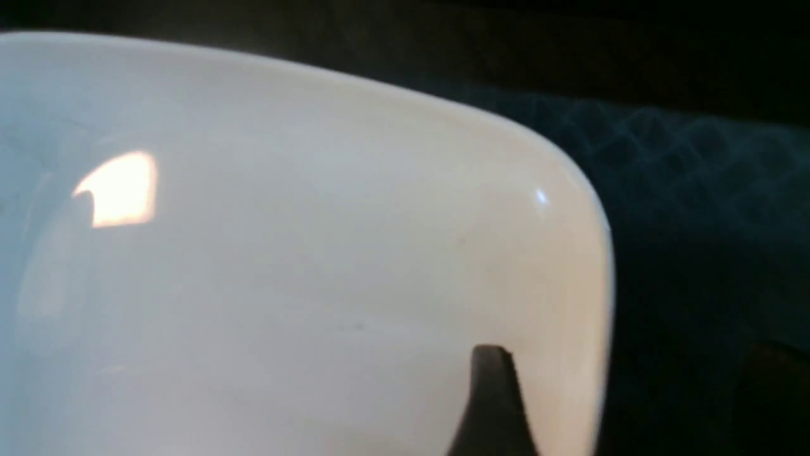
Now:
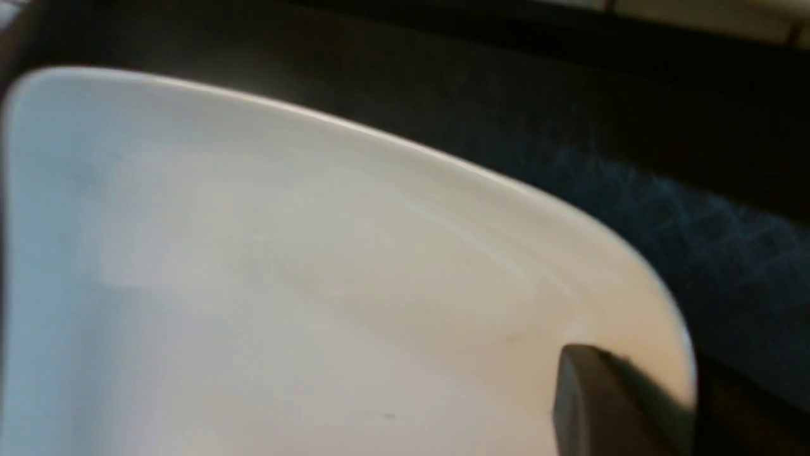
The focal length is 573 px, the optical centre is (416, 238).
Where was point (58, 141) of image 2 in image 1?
out of view
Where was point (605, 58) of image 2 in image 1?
out of view
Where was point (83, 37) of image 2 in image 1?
out of view
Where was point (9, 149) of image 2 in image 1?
out of view
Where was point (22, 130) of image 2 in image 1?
out of view
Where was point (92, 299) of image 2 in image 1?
out of view
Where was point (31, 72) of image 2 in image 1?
out of view
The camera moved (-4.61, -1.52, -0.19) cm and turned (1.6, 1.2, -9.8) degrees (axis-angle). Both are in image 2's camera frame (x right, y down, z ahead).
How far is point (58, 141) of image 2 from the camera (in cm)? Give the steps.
Match in image 1: out of view, so can't triangulate
Depth ≈ 21.4 cm
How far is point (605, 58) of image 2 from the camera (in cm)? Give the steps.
Match in image 1: out of view, so can't triangulate
Depth ≈ 15.5 cm
